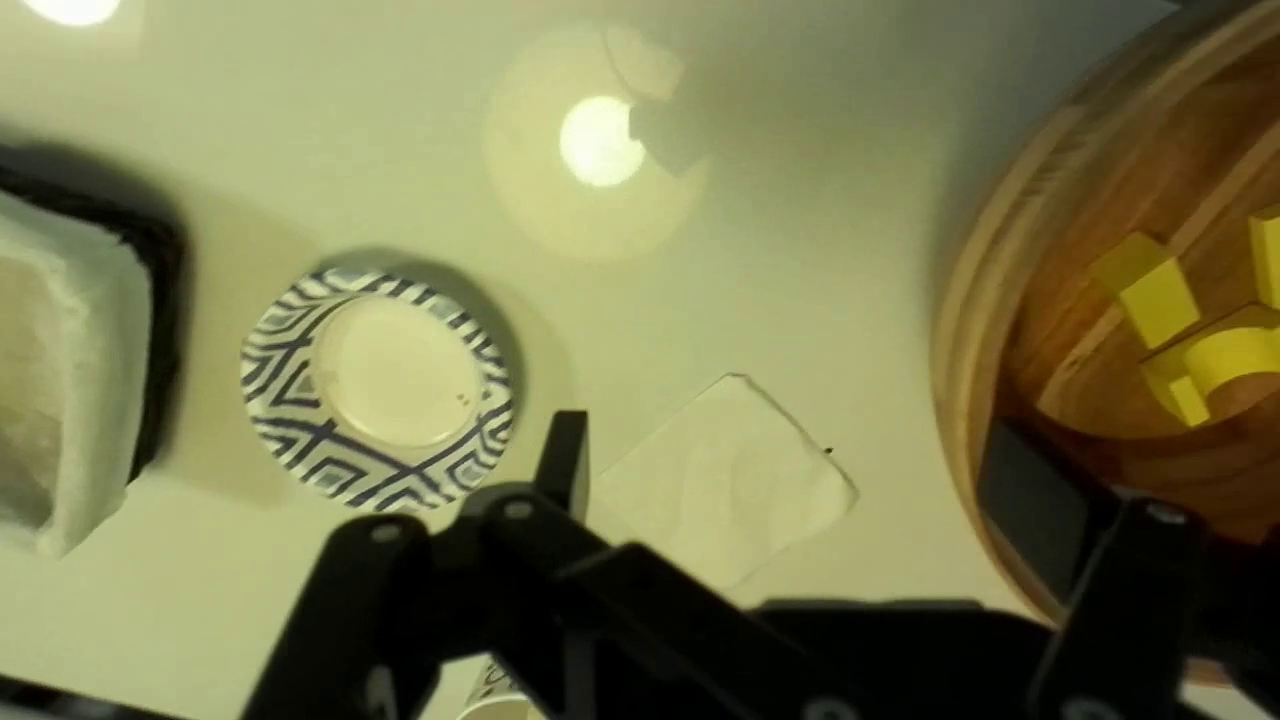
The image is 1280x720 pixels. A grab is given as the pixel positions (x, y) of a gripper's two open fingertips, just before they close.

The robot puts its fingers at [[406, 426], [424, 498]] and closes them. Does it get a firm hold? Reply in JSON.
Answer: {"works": true}

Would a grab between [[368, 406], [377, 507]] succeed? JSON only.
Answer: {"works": true}

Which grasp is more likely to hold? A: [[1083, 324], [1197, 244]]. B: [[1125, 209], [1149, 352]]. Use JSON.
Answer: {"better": "A", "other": "slips"}

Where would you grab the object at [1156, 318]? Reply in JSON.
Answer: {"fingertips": [[1097, 320], [1189, 255]]}

